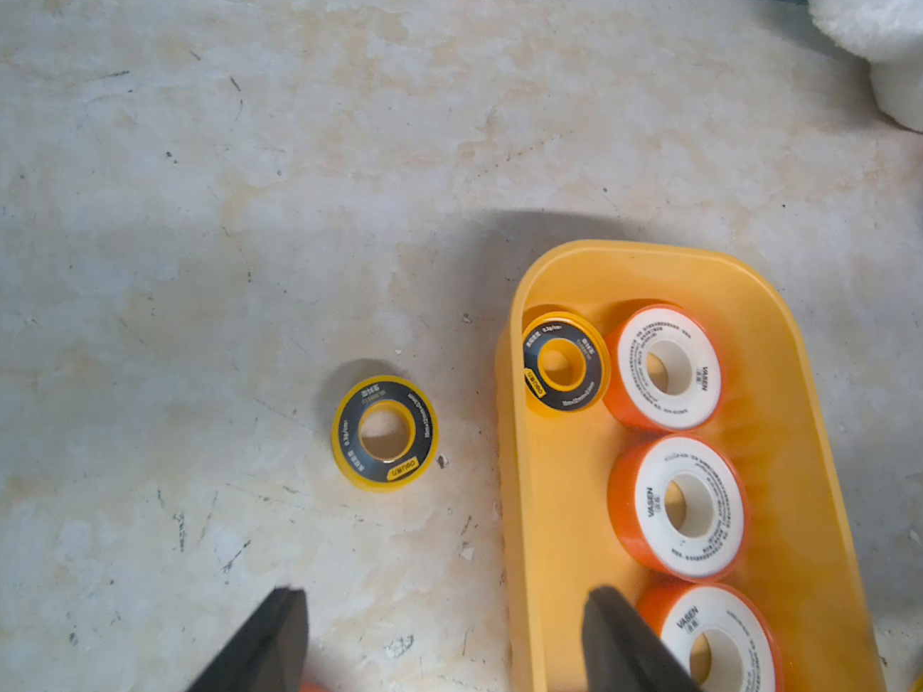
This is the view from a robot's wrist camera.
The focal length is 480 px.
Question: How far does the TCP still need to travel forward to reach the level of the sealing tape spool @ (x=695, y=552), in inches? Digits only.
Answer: 4.3

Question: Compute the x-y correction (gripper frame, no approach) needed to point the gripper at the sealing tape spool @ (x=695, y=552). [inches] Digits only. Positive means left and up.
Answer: [-4.8, -4.5]

